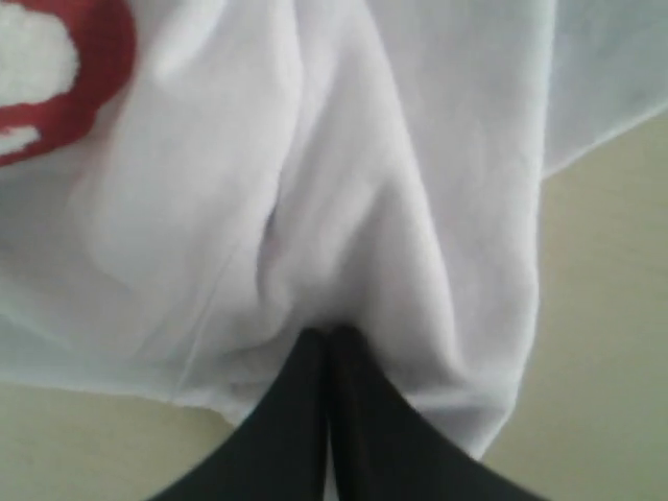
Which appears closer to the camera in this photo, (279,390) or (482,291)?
(279,390)

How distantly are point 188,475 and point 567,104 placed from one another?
0.323 feet

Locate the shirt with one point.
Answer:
(364, 188)

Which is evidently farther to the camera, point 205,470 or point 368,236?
point 368,236

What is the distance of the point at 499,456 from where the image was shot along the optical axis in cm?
13.2

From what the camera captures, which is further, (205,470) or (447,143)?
(447,143)

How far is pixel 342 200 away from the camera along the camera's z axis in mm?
117

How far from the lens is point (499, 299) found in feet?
0.391

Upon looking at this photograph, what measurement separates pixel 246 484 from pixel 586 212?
0.089 meters

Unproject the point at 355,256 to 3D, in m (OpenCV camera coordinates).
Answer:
(0.005, 0.006, 0.119)

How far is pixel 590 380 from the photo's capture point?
0.398 feet

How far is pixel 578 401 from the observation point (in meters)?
0.123

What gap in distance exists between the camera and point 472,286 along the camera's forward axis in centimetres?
12.0

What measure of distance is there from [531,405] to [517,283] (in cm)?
3.3

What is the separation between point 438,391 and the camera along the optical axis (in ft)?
0.408

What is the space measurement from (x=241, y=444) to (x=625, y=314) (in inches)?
3.52

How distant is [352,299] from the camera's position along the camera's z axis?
0.402 ft

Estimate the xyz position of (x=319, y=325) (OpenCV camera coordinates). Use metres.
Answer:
(-0.003, 0.023, 0.125)
